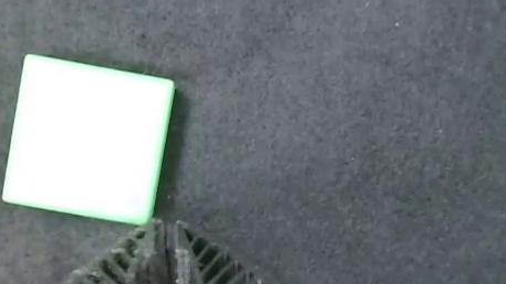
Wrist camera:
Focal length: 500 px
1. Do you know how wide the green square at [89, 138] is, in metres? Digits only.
0.036
